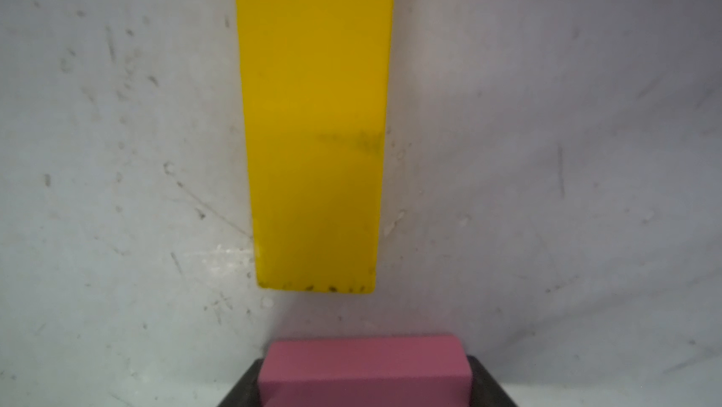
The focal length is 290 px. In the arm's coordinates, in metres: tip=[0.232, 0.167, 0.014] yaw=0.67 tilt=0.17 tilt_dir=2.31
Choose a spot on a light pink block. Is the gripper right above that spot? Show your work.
Light pink block: pixel (365, 398)
Spot straight below the gripper: (364, 374)
Gap right in the image ≈ 0.000 m
Gap up in the image ≈ 0.005 m, after correcting for the viewing angle (in raw pixels, the point is below the landing spot)
Image right, in the arm's axes = (cos(yaw), sin(yaw)) = (cos(0.67), sin(0.67)) = (0.784, 0.621)
Image up, in the arm's axes = (-sin(yaw), cos(yaw)) = (-0.621, 0.784)
Move = gap right × image right + gap up × image up = 0.000 × (0.784, 0.621) + 0.005 × (-0.621, 0.784) = (-0.003, 0.004) m
New position = tip + move = (0.232, 0.167) + (-0.003, 0.004) = (0.229, 0.171) m
Length of the move = √((-0.003)² + 0.004²) = 0.005 m
Lined up (within 0.02 m)? 0.005 < 0.02, so yes
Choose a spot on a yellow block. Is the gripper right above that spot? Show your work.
Yellow block: pixel (314, 139)
Spot straight below the gripper: (364, 374)
Gap right in the image ≈ -0.012 m
Gap up in the image ≈ 0.072 m
Image right, in the arm's axes = (cos(yaw), sin(yaw)) = (cos(0.67), sin(0.67)) = (0.784, 0.621)
Image up, in the arm's axes = (-sin(yaw), cos(yaw)) = (-0.621, 0.784)
Move = gap right × image right + gap up × image up = -0.012 × (0.784, 0.621) + 0.072 × (-0.621, 0.784) = (-0.054, 0.049) m
New position = tip + move = (0.232, 0.167) + (-0.054, 0.049) = (0.178, 0.216) m
Length of the move = √((-0.054)² + 0.049²) = 0.073 m
Lined up (within 0.02 m)? 0.073 ≥ 0.02, so no
